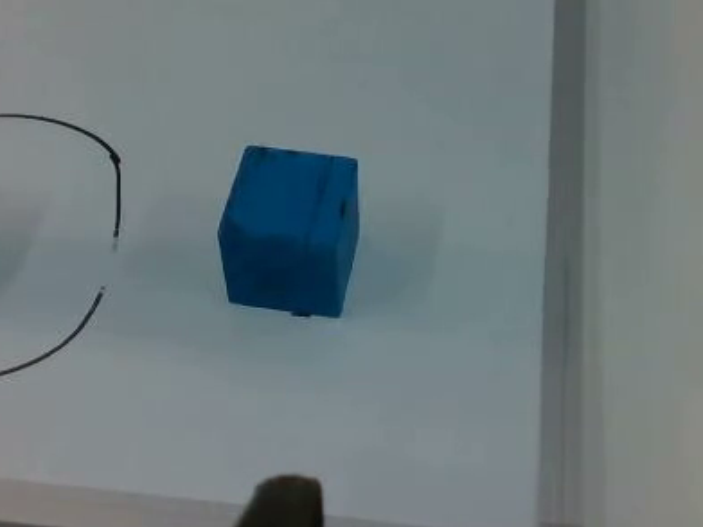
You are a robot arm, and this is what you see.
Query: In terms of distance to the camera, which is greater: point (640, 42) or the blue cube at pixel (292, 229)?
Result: point (640, 42)
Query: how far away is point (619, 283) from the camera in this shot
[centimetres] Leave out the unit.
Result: 48.3
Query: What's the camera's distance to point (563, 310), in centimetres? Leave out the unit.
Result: 46.9
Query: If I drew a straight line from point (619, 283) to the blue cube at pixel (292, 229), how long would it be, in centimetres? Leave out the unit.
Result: 15.2
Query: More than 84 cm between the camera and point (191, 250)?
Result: no
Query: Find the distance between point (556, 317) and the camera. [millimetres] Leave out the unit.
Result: 466
